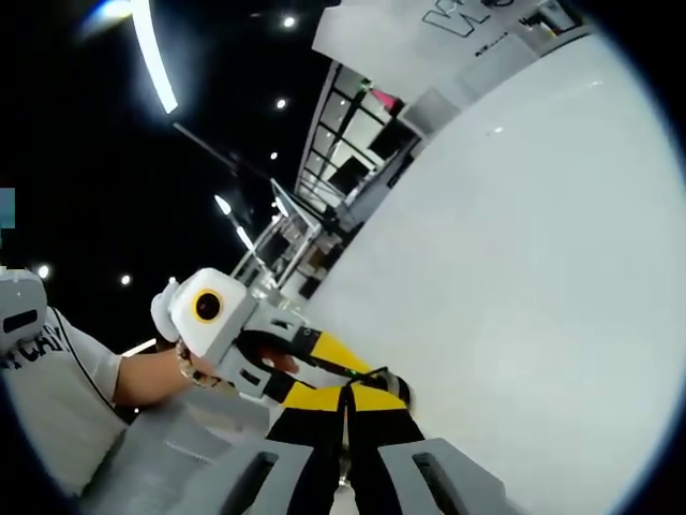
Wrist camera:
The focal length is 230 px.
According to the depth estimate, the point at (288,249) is 149.9 inches from the camera.
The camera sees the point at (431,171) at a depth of 18.4 inches.
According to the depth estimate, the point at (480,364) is 3.9 inches from the camera.
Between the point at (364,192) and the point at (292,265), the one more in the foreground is the point at (292,265).
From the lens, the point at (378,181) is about 82.0 inches away.
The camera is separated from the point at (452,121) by 28.7 inches.
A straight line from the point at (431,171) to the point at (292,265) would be 20.9 inches long.
